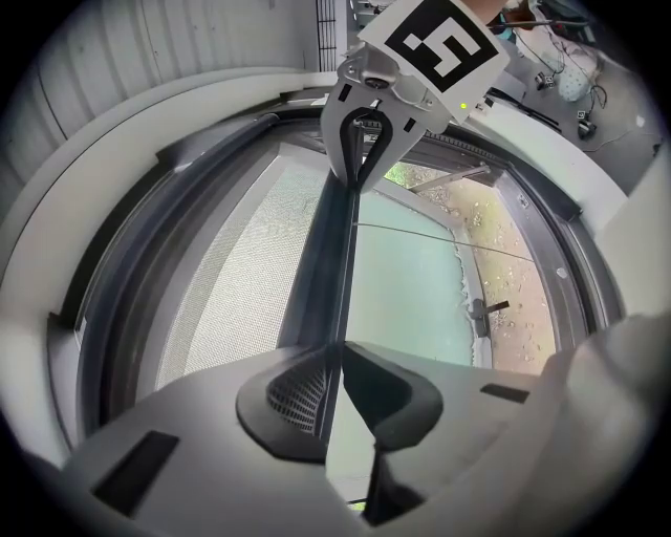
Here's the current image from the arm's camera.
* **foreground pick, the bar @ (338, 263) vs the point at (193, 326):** The bar @ (338, 263)
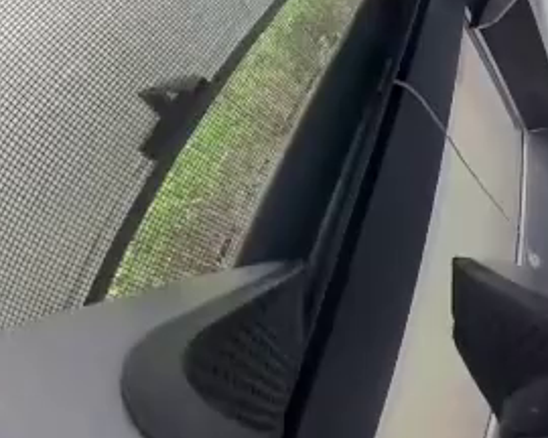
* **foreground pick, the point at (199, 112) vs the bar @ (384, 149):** The bar @ (384, 149)
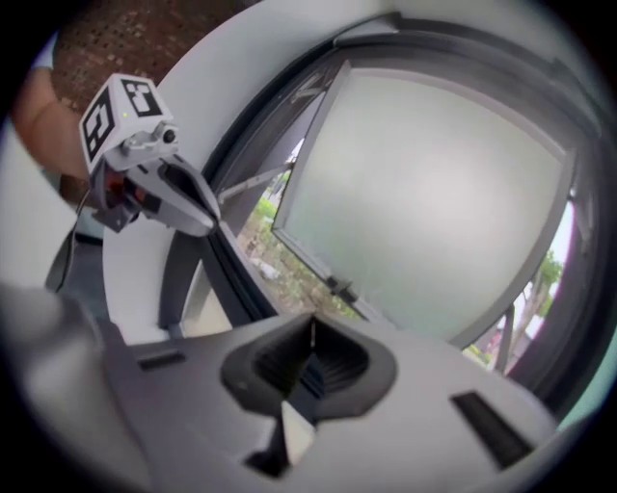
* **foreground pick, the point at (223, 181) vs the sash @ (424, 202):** The sash @ (424, 202)
